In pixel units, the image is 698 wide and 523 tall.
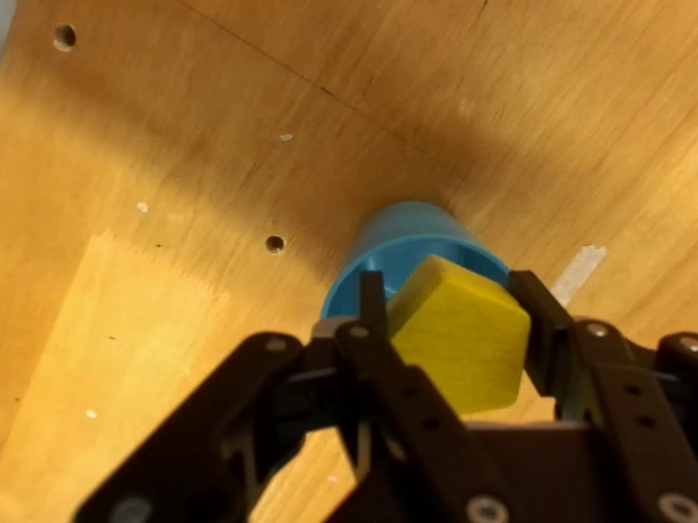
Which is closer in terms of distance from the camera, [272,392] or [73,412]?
[272,392]

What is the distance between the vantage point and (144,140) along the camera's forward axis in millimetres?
251

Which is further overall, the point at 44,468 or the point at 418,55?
the point at 44,468

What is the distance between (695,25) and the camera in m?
0.22

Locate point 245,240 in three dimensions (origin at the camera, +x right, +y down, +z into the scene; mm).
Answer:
(-51, -10, 266)

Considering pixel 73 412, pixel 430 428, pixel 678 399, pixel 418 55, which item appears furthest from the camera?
pixel 73 412

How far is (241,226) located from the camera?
26.3cm

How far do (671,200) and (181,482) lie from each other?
0.25 metres

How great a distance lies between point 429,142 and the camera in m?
0.24

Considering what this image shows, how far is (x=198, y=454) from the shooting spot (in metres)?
0.09

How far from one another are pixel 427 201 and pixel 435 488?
7.66 inches

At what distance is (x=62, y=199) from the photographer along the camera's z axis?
0.26 metres

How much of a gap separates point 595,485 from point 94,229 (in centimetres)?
25.4

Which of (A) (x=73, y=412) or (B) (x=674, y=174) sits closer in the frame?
(B) (x=674, y=174)

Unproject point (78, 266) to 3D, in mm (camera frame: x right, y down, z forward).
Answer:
(-138, 2, 275)

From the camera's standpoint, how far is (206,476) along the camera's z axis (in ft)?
0.27

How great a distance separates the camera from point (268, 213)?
0.26 meters

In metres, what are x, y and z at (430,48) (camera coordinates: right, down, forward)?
(0.035, -0.092, 0.230)

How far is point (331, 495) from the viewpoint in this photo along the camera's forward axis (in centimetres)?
32.1

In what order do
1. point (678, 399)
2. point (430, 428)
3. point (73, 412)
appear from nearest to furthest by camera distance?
point (430, 428) < point (678, 399) < point (73, 412)

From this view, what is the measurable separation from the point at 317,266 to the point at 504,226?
3.70 inches

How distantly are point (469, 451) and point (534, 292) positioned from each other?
81 mm
